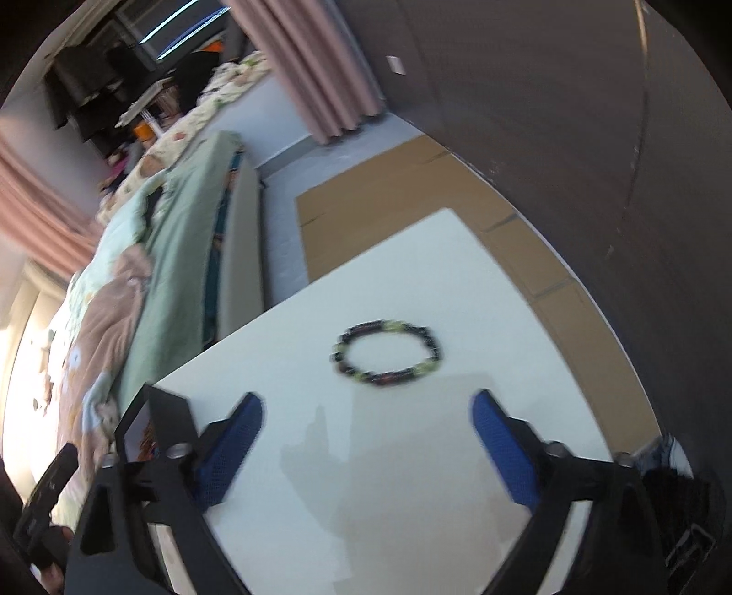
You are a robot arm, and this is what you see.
Can you tell how far the spot at (264, 394) is from the camera? Roughly is fine.
It's roughly 224 mm from the lens.
What is the depth value of the spot at (373, 94)? Roughly is fine.
About 1188 mm.
Can you tell if the spot at (290, 484) is more than 75 mm away from the camera? Reply YES or NO.
YES.
does the spot at (231, 134) exceed 600 mm in distance from the camera
Reply YES or NO.
YES.
Is the spot at (563, 201) more distant from the camera than 900 mm? Reply YES or NO.
NO.
Say how far the spot at (264, 394) is from the spot at (290, 484). Roughly is fine.
It's about 81 mm.
Is the distance from the camera to the spot at (196, 430) greater than the distance to the spot at (251, 494)? Reply YES or NO.
YES.
